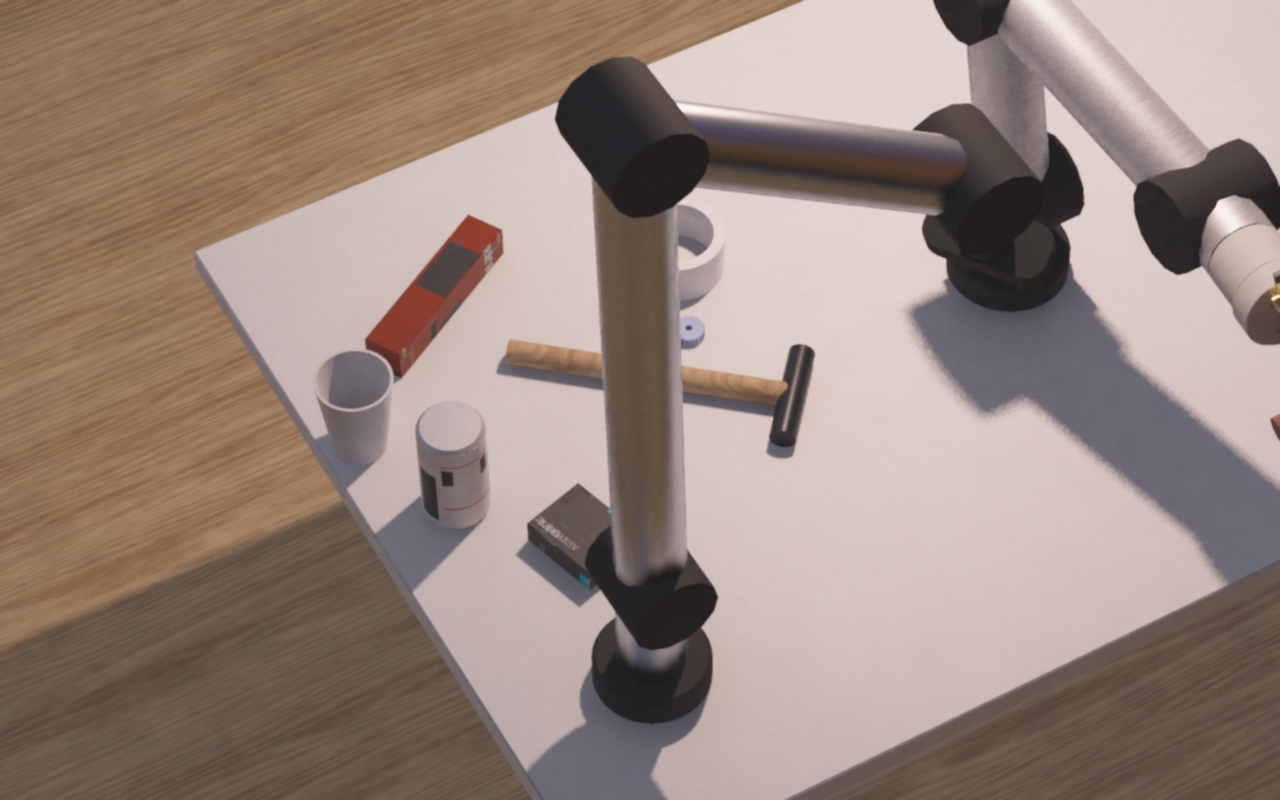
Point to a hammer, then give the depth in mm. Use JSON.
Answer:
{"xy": [697, 380], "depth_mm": 3643}

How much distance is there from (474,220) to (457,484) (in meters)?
0.363

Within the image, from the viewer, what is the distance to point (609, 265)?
2.949 metres

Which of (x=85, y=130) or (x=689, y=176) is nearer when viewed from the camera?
(x=689, y=176)

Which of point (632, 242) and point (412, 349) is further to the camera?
point (412, 349)

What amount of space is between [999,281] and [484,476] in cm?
56.9

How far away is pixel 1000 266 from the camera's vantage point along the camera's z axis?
3.171m

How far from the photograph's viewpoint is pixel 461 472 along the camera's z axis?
348.9cm

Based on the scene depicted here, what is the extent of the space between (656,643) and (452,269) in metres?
0.560

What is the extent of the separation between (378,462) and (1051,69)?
0.752m

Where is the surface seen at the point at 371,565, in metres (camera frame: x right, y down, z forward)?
(-0.315, 0.194, 4.358)

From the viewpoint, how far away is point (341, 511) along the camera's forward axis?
4407mm

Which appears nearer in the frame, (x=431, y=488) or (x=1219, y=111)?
(x=431, y=488)

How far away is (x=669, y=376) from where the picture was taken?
3065 millimetres

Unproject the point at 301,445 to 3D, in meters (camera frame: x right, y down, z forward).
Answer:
(-0.407, 0.055, 4.469)

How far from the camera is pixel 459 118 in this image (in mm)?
4798

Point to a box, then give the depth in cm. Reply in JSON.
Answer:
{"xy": [436, 294], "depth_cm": 369.5}

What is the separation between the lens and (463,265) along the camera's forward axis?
371.8cm

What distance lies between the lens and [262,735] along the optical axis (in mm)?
4212
